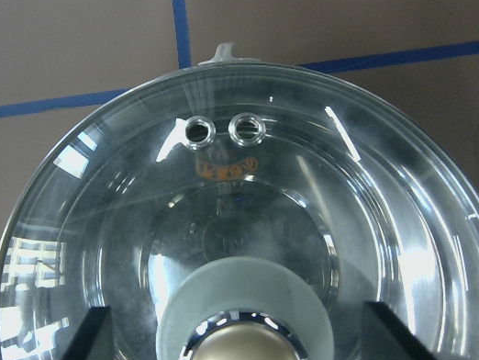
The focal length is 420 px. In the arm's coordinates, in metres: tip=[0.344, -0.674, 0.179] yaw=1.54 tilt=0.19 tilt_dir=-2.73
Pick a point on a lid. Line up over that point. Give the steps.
Lid: at (203, 131)
Spot straight below the gripper: (234, 313)
Offset right in the image ~ -0.016 m
Offset up in the image ~ 0.079 m
Image right, in the arm's axes = (cos(yaw), sin(yaw)) = (cos(1.54), sin(1.54)) = (0.031, 1.000)
Image up, in the arm's axes = (-sin(yaw), cos(yaw)) = (-1.000, 0.031)
Move = offset right * image right + offset up * image up = -0.016 * (0.031, 1.000) + 0.079 * (-1.000, 0.031) = (-0.079, -0.014) m
Goal = tip + move = (0.344, -0.674) + (-0.079, -0.014) = (0.265, -0.688) m
Length of the move = sqrt((-0.079)**2 + (-0.014)**2) = 0.080 m
Lined up before moving (within 0.02 m)? 0.080 >= 0.02, so no
